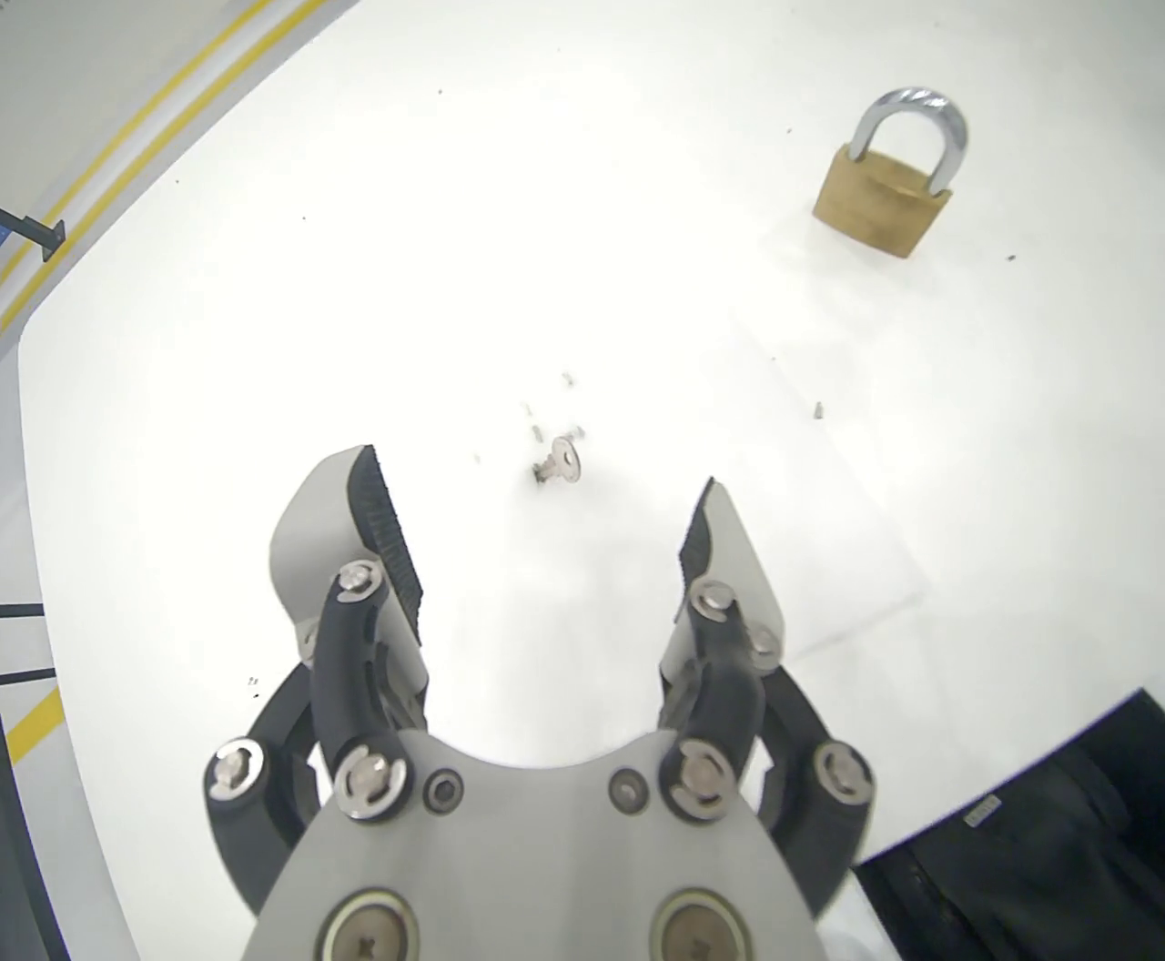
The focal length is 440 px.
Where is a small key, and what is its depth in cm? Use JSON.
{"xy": [564, 465], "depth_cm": 18.7}
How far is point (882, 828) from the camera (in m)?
0.14
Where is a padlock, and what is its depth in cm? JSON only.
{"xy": [871, 198], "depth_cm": 15.7}
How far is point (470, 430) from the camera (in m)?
0.21
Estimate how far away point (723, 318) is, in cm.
18.6
